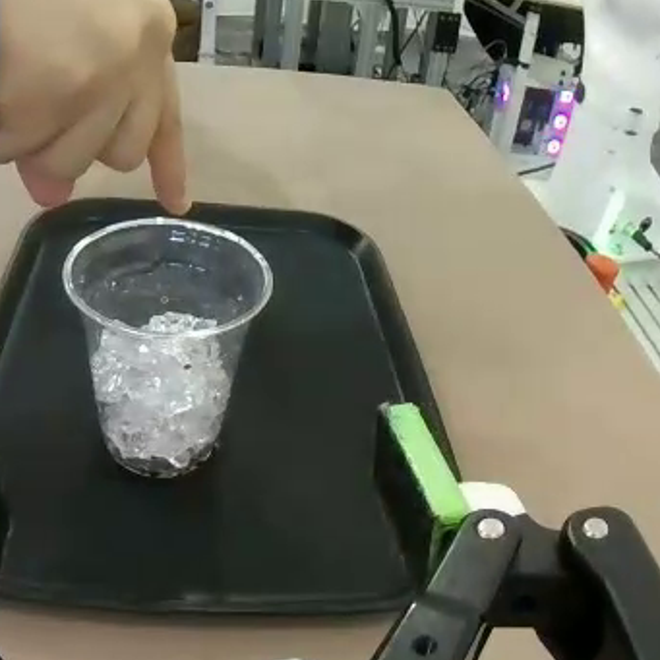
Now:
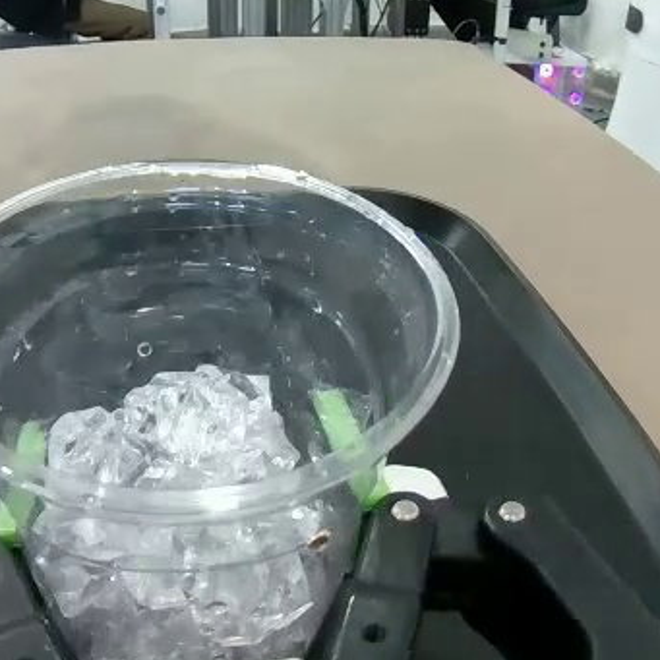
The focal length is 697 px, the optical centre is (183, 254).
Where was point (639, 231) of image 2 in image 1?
[507, 262]
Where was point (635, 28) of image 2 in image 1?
[580, 99]
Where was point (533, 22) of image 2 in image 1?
[566, 46]
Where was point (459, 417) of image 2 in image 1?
[330, 351]
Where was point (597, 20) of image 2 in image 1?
hidden
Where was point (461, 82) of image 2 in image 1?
[424, 130]
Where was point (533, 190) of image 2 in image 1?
[438, 224]
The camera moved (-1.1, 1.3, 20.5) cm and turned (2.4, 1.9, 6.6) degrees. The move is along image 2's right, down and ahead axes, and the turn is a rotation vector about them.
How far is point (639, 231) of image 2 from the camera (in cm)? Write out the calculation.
In image 1: (507, 262)
Lens distortion: too large to triangulate
Estimated depth ≈ 34.3 cm
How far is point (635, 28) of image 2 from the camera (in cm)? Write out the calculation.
In image 1: (580, 99)
Lens distortion: too large to triangulate
Estimated depth ≈ 56.5 cm
